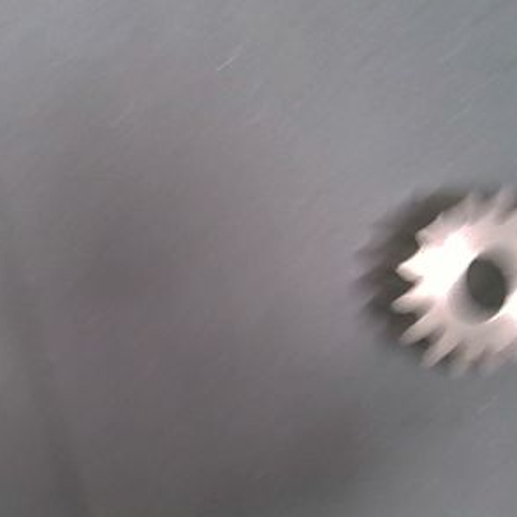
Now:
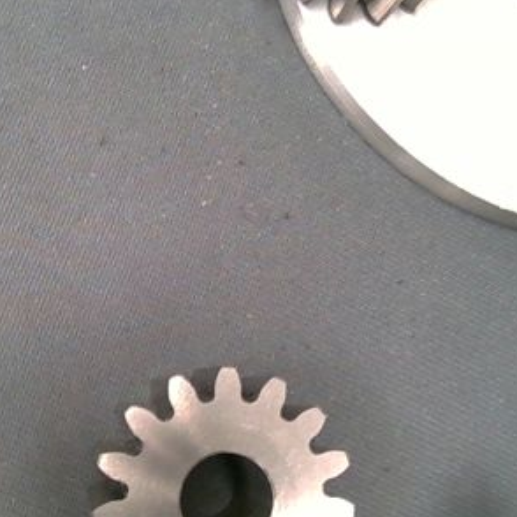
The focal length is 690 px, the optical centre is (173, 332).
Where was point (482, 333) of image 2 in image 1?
out of view
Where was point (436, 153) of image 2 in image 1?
out of view
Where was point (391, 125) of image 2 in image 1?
out of view
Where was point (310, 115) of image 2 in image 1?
out of view
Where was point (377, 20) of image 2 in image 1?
out of view
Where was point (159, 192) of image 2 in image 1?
[421, 36]
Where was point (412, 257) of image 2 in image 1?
out of view
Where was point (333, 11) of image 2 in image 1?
out of view
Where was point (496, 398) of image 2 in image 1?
out of view
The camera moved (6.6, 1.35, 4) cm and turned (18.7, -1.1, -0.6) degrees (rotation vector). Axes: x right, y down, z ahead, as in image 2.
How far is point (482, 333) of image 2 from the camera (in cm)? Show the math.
Match in image 1: out of view, so can't triangulate
Estimated depth ≈ 14.4 cm
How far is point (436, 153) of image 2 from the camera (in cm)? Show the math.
Match in image 1: out of view, so can't triangulate
Estimated depth ≈ 13.9 cm
